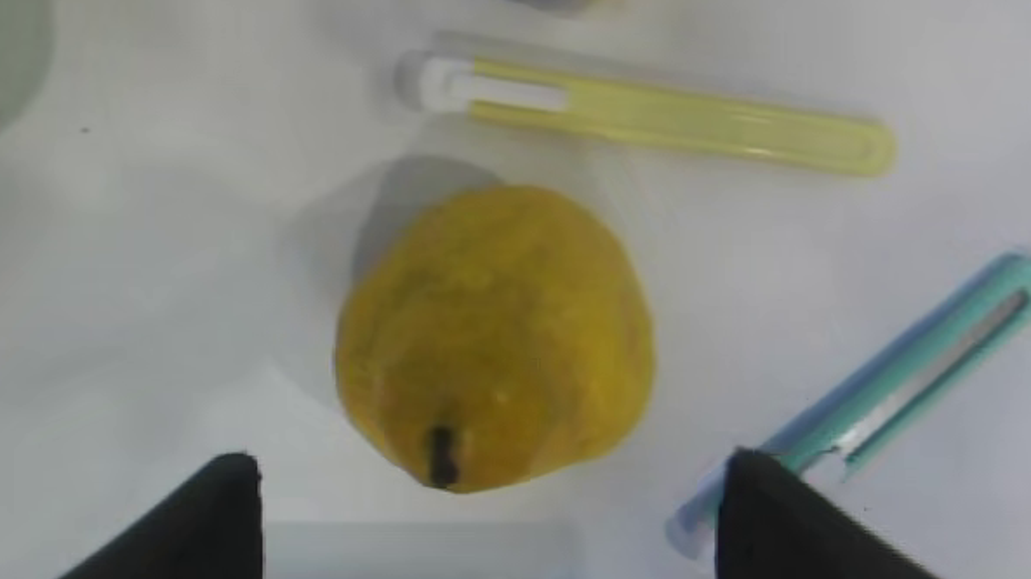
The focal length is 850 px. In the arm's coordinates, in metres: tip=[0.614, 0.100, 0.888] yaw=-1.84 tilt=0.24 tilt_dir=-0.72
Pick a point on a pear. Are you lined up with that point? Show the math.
Pear: pixel (494, 339)
Going straight down, the gripper lands at: (474, 453)
Offset right in the image ≈ 0.005 m
Offset up in the image ≈ 0.017 m
Image right, in the arm's axes = (cos(yaw), sin(yaw)) = (cos(-1.84), sin(-1.84)) = (-0.266, -0.964)
Image up, in the arm's axes = (-sin(yaw), cos(yaw)) = (0.964, -0.266)
Move = offset right · image right + offset up · image up = 0.005 · (-0.266, -0.964) + 0.017 · (0.964, -0.266) = (0.015, -0.009) m
Target = tip + move = (0.614, 0.100) + (0.015, -0.009) = (0.629, 0.091) m
Length of the move = √(0.015² + (-0.009)²) = 0.017 m
Lined up (within 0.02 m)? 0.017 < 0.02, so yes
